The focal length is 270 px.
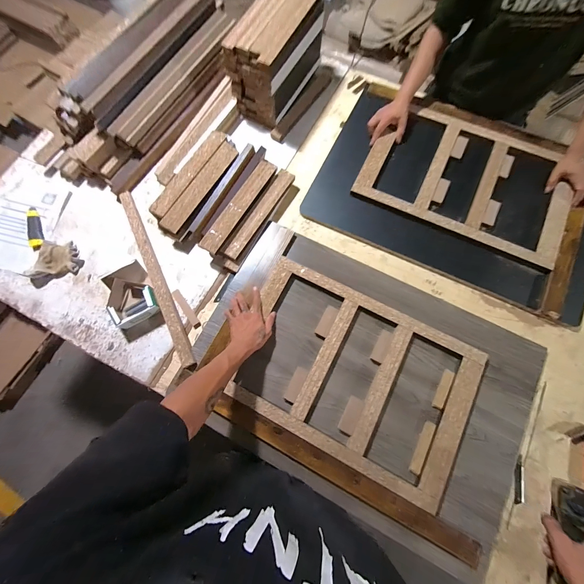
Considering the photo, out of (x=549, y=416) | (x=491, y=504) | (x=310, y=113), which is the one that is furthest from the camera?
(x=310, y=113)

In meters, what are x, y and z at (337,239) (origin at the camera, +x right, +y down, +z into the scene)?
(0.129, -0.149, 0.760)

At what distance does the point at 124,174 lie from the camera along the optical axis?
2.566 feet

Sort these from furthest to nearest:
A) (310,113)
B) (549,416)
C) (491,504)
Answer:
(310,113)
(549,416)
(491,504)

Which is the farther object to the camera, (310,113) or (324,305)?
(310,113)

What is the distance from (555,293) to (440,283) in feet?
0.907

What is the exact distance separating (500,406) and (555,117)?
4.871 ft

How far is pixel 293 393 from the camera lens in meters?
0.641

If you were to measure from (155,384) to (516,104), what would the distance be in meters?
1.266

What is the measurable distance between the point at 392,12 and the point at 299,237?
1.572 metres

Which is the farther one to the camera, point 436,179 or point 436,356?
point 436,179

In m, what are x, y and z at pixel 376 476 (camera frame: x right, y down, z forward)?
(0.181, 0.396, 0.572)

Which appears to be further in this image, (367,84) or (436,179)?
(367,84)

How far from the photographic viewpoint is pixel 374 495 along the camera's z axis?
57.8 cm

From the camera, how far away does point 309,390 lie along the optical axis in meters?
0.626

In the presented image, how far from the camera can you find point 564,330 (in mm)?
698

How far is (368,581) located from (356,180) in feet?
2.630

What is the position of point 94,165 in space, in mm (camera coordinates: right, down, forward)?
(-552, -353, 743)

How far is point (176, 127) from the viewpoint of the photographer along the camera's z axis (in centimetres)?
82.0

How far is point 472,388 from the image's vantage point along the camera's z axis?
0.626 m

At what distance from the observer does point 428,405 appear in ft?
2.057

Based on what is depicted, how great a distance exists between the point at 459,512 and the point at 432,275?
53.8 centimetres

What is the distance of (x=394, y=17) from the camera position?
1419 millimetres
